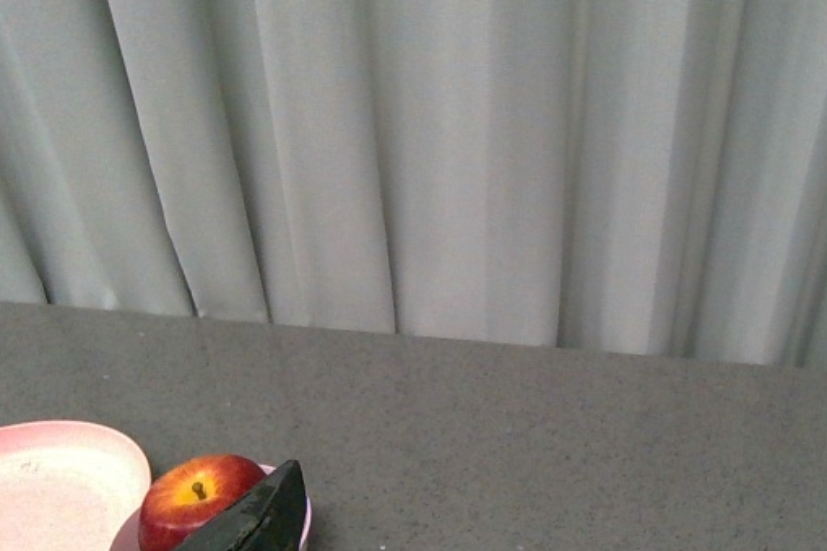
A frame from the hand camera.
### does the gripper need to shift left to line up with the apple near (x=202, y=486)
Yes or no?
yes

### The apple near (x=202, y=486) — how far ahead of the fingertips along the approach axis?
about 210 mm

